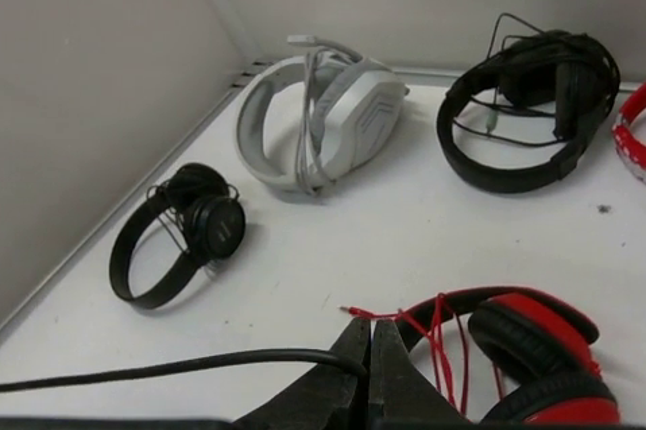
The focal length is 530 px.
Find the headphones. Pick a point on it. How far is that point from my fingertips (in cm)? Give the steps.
Where the fingertips would meet: pixel (372, 332), depth ≈ 14.9 cm
Headphones: pixel (352, 93), depth ≈ 52.3 cm
Forward = object depth - fingertip depth = 52.3 - 14.9 = 37.4 cm
Right of the fingertips ≈ -3.5 cm
Down from the fingertips ≈ -18.8 cm
Total distance = √(forward² + right² + down²) = √(37.4² + (-3.5)² + (-18.8)²) = 42.0 cm
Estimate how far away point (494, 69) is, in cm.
53.8
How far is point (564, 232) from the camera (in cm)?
45.8
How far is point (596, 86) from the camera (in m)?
0.48
